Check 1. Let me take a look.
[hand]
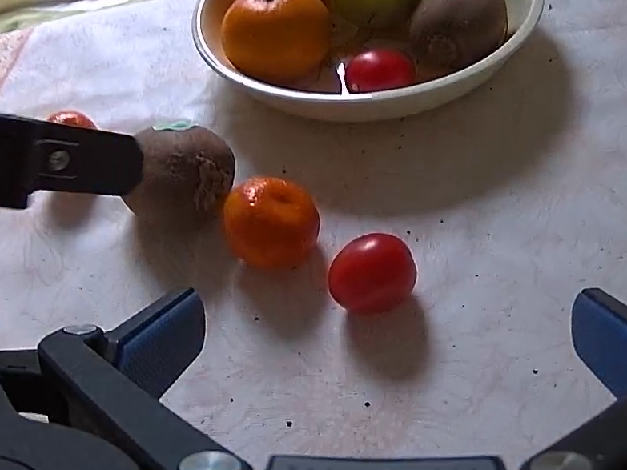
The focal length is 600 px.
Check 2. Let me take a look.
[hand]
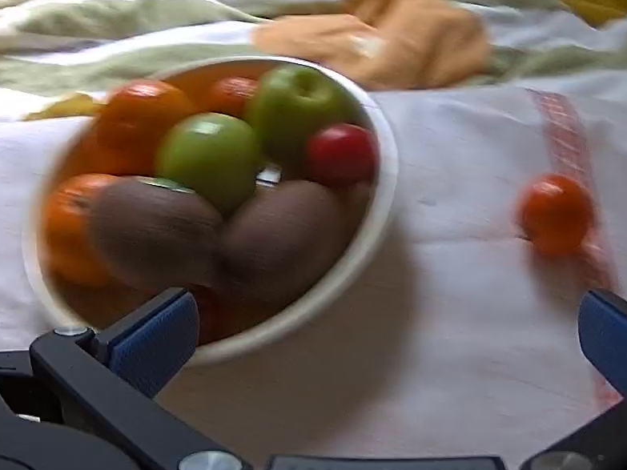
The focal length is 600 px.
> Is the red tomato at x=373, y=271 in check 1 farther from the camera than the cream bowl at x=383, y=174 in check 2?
No
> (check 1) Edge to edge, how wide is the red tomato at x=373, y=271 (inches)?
1.4
